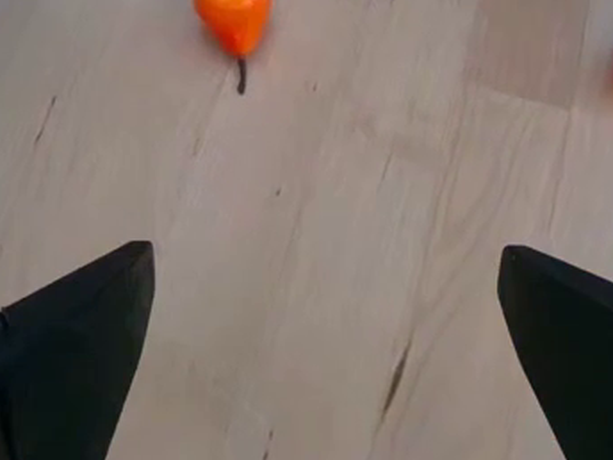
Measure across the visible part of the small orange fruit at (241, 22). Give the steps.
Actual size ~ 2.4 cm
Endpoints: (216, 36), (269, 7)
Size in pixels = sqrt((269 - 216)**2 + (36 - 7)**2) = 60 px
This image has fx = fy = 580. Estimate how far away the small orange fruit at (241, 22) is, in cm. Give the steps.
Depth = focal length * actual size / size in pixels = 580 * 2.4 / 60 = 23.2 cm
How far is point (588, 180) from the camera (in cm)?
22.8
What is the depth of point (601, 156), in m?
0.231
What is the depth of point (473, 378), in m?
0.207
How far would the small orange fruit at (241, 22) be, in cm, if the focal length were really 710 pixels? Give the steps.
Depth = focal length * actual size / size in pixels = 710 * 2.4 / 60 = 28.4 cm
